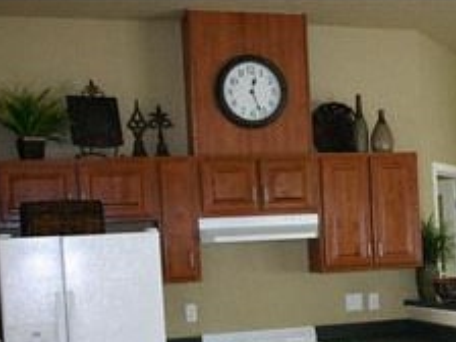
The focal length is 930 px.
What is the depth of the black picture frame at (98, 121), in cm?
475.4
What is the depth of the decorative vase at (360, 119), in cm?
533.6
